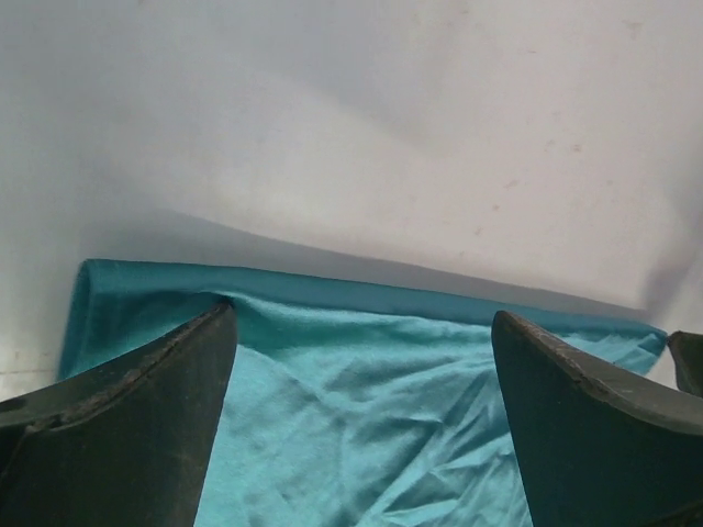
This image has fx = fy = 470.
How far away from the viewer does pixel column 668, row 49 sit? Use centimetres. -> 28.4 cm.
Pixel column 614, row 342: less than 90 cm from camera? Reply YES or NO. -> YES.
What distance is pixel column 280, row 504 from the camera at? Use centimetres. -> 21.5 cm.
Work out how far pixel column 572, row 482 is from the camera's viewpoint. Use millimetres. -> 90 mm.
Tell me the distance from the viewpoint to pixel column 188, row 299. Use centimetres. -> 15.0 cm.
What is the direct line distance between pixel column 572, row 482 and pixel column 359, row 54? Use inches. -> 5.6 in.
